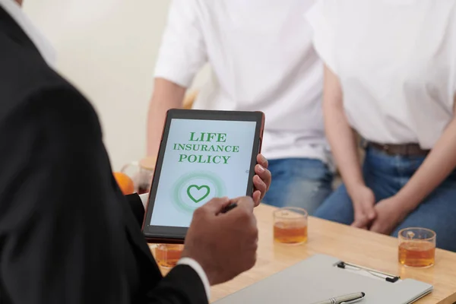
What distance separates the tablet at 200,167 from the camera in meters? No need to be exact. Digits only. 2.0
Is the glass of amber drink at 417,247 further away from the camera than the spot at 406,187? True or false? False.
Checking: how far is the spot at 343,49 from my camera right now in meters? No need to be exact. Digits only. 2.8
